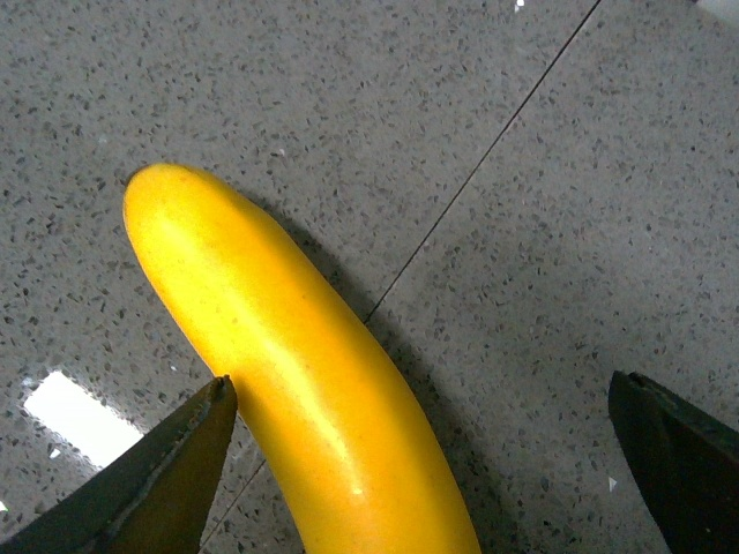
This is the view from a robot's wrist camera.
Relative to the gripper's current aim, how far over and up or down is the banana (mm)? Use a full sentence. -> Lining the jaws up with the banana requires a translation of 15mm left and 6mm down.
